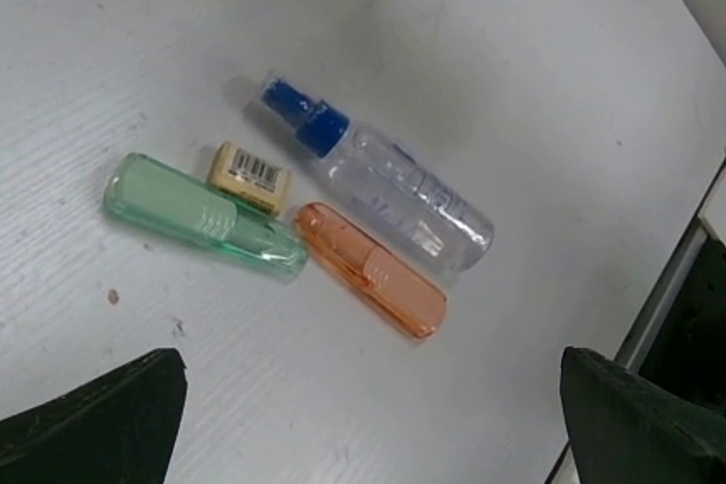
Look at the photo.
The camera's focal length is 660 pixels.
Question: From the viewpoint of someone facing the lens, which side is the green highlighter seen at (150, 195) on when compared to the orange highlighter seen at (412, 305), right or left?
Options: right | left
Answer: right

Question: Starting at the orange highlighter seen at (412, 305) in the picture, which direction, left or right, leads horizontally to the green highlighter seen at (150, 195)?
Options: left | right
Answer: left

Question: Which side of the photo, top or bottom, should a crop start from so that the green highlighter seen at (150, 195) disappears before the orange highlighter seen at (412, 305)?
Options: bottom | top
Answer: top

